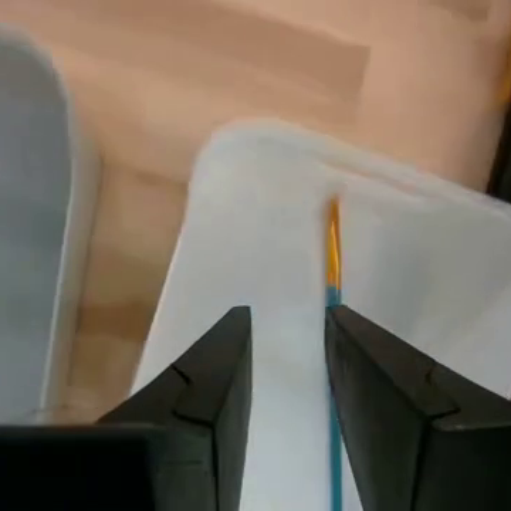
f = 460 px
**Question:** How far are the gripper fingertips from the white plastic tray at x=479, y=288?
(a) 138 mm (b) 98 mm (c) 69 mm
**Answer:** b

